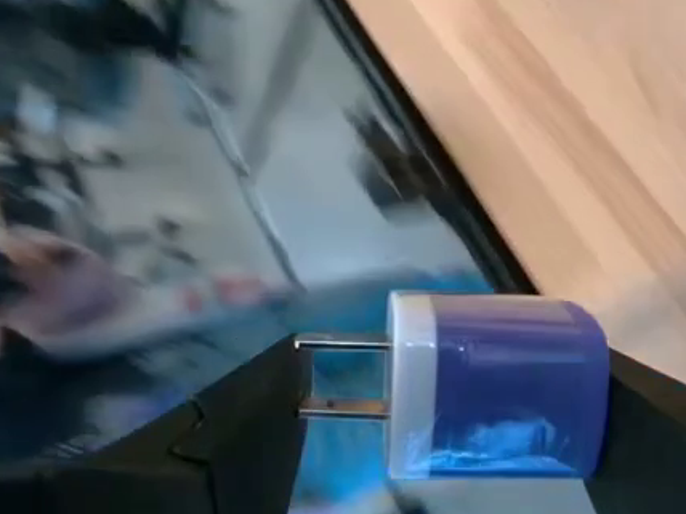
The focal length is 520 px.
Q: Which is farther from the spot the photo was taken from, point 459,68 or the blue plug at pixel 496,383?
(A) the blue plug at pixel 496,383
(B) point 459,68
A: B
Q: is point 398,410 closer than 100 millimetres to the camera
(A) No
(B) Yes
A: B
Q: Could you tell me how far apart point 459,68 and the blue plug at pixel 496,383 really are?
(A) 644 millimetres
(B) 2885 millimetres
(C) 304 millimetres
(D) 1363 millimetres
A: C
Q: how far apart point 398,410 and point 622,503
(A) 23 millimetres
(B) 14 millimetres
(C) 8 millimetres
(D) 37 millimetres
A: D
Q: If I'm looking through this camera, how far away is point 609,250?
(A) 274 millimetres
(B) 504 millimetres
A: A
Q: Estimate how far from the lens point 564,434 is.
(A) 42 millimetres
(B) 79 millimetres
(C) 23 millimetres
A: B
